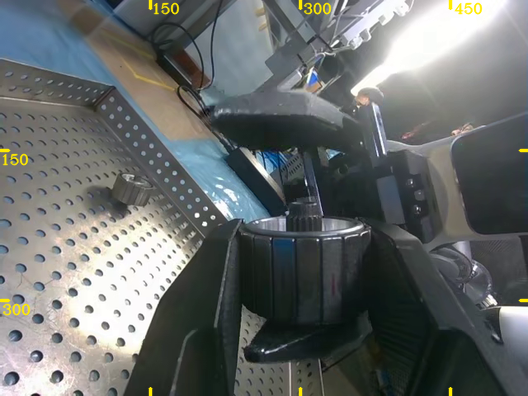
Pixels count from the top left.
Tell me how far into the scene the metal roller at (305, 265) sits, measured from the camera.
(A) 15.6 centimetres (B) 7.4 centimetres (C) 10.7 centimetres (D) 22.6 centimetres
(B) 7.4 centimetres
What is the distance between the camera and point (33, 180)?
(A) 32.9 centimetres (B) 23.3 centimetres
(B) 23.3 centimetres
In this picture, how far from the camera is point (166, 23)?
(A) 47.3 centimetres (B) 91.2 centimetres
(B) 91.2 centimetres
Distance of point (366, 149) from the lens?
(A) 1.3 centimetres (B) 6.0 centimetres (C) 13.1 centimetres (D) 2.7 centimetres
(C) 13.1 centimetres
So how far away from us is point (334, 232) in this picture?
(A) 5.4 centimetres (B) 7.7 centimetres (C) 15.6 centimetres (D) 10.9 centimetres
(B) 7.7 centimetres
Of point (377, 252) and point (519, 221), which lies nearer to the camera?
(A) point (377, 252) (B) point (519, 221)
(A) point (377, 252)
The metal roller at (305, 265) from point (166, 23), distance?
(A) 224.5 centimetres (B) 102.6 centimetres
(B) 102.6 centimetres
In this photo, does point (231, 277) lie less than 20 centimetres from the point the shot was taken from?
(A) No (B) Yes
(B) Yes
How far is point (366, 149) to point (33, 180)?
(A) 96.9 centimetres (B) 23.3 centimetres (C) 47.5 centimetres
(B) 23.3 centimetres
